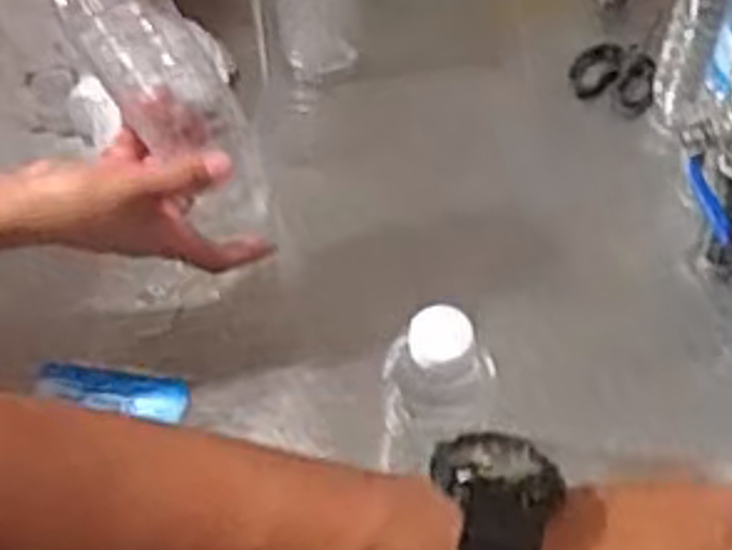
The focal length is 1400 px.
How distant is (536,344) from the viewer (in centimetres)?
85.9

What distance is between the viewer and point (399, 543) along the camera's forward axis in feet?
1.642

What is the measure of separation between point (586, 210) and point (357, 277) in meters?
0.160

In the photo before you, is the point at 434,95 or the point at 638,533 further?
the point at 434,95

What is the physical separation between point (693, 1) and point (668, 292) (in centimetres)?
18.7

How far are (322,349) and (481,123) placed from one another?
0.211m

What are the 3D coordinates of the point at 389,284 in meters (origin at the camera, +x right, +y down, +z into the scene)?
(0.015, 0.006, 0.889)

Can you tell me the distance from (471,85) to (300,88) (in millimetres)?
123

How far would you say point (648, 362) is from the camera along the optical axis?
866mm

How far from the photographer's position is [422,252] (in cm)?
91.0

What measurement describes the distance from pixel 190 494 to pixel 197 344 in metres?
0.392

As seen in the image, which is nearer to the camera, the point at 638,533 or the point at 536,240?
the point at 638,533

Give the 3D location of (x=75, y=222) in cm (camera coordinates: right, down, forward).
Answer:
(-15.9, -2.9, 77.3)

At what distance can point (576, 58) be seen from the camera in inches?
39.07

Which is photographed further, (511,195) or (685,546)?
(511,195)

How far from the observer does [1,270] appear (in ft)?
2.998

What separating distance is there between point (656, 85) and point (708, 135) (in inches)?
7.82

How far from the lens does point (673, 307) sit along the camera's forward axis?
2.908 ft

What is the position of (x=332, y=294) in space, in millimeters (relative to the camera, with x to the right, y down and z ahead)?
(-21, 12, 894)

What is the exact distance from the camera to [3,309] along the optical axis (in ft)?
2.966

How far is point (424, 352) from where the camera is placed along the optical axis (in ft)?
2.261
